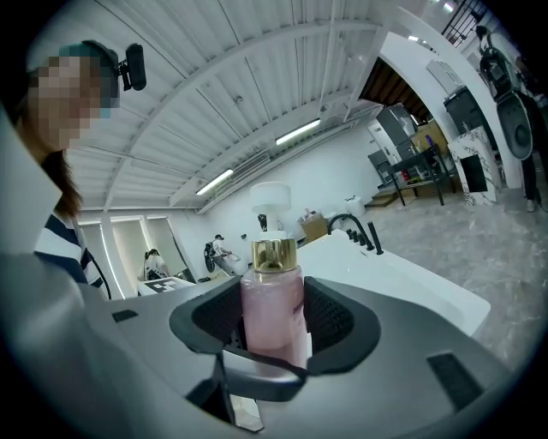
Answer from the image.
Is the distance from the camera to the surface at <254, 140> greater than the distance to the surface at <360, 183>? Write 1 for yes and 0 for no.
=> 0
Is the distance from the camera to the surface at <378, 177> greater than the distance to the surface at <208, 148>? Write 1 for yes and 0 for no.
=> 1
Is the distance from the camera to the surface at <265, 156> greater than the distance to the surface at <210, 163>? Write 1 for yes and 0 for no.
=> 1
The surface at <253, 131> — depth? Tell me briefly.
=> Close to 2.42 m.
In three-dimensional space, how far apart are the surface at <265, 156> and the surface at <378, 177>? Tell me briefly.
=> Roughly 3.57 m in a straight line.
